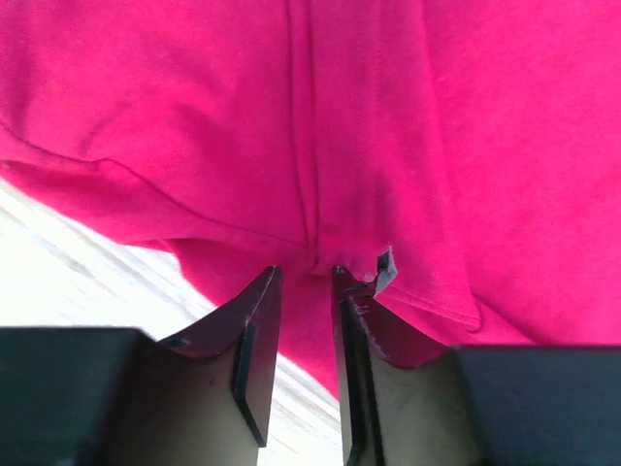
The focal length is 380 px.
> Tell me how much farther the gripper must advance to line up with the cloth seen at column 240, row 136.
0.032 metres
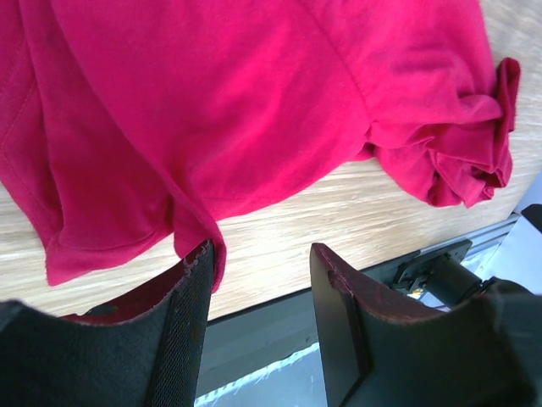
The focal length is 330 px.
> Tell me how much farther the gripper must advance to line up with the cloth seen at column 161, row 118.
0.045 metres
